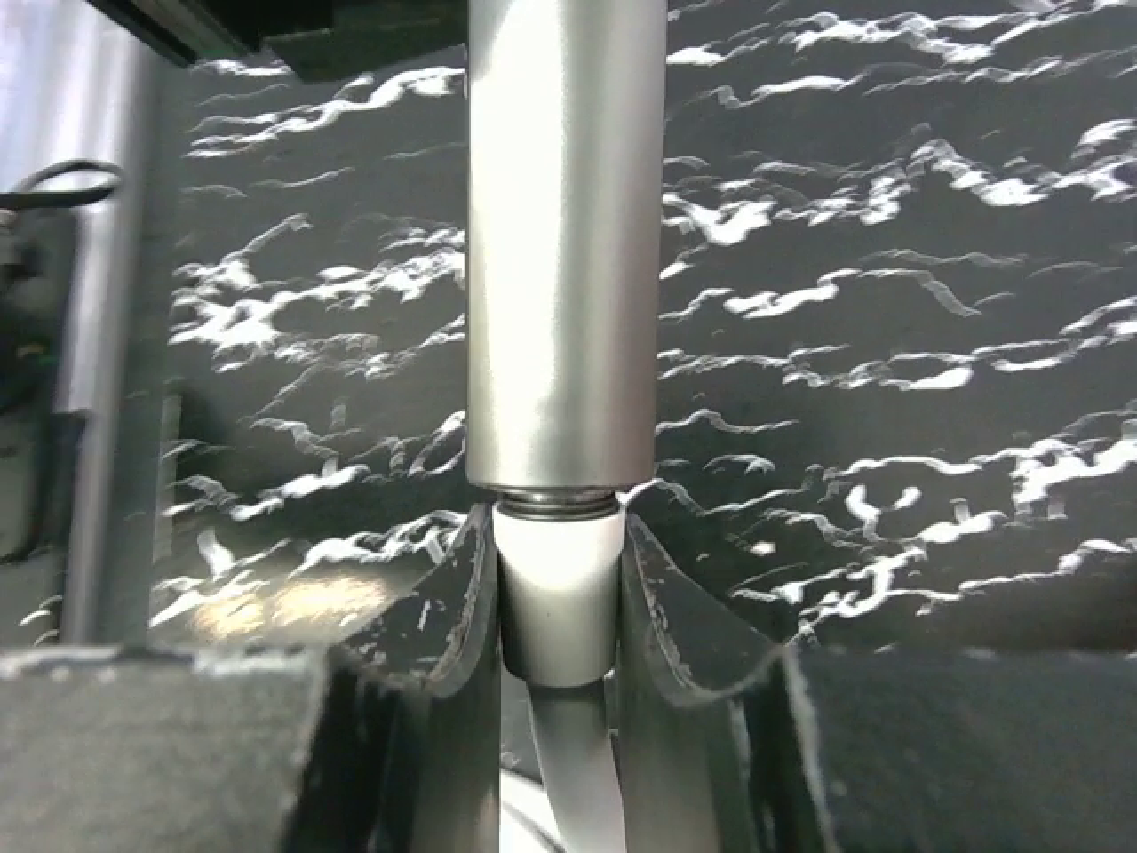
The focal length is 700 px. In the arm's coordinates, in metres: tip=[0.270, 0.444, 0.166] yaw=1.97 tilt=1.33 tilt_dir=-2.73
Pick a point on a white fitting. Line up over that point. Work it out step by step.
White fitting: pixel (558, 564)
Going straight down, the gripper lands at: (567, 524)
Error right in the image ≈ -0.001 m
Error up in the image ≈ -0.017 m
Image right, in the arm's axes = (cos(yaw), sin(yaw)) = (cos(1.97), sin(1.97)) = (-0.389, 0.921)
Image up, in the arm's axes = (-sin(yaw), cos(yaw)) = (-0.921, -0.389)
Move = error right × image right + error up × image up = -0.001 × (-0.389, 0.921) + (-0.017) × (-0.921, -0.389) = (0.016, 0.006) m
Goal = tip + move = (0.270, 0.444) + (0.016, 0.006) = (0.286, 0.450) m
Length of the move = √(0.016² + 0.006²) = 0.017 m
Lined up to begin with (within 0.02 m)? 0.017 < 0.02, so yes
